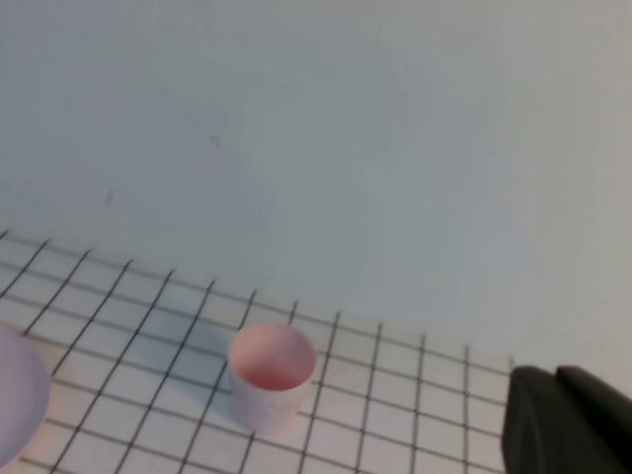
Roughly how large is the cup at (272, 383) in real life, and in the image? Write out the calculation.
Physical span: about 9.0 cm
Edges: (272, 324), (272, 433)
Span in the image = 433 - 324 = 109 px
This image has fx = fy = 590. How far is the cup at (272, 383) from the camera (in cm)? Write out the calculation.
Distance from the camera = focal length * physical span / span in the image = 590 * 9.0 / 109 = 48.7 cm
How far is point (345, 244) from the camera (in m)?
0.557
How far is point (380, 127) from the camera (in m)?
0.473
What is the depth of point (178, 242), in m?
0.604
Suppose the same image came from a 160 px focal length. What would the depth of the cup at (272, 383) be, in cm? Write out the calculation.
Distance from the camera = focal length * physical span / span in the image = 160 * 9.0 / 109 = 13.2 cm
